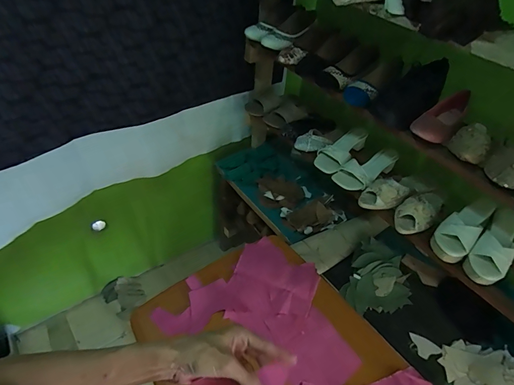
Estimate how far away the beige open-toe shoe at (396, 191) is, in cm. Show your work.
Opposite edges: (360, 195), (433, 189)
Actual size across the view ≈ 21.1 cm
Apparent size = √((433 - 360)² + (195 - 189)²) = 73 px
Focal length ≈ 330 px
Distance = focal length · actual size / apparent size = 330 · 21.1 / 73 = 95.4 cm
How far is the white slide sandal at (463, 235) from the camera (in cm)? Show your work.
Opposite edges: (486, 199), (444, 262)
Actual size across the view ≈ 19.3 cm
Apparent size = √((486 - 444)² + (262 - 199)²) = 76 px
Distance = focal length · actual size / apparent size = 330 · 19.3 / 76 = 83.8 cm
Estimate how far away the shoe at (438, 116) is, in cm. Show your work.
Opposite edges: (412, 132), (470, 90)
Actual size across the view ≈ 16.7 cm
Apparent size = √((470 - 412)² + (132 - 90)²) = 72 px
Distance = focal length · actual size / apparent size = 330 · 16.7 / 72 = 76.5 cm
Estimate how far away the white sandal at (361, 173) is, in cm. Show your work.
Opposite edges: (343, 188), (392, 150)
Actual size across the view ≈ 18.9 cm
Apparent size = √((392 - 343)² + (188 - 150)²) = 62 px
Distance = focal length · actual size / apparent size = 330 · 18.9 / 62 = 100.6 cm
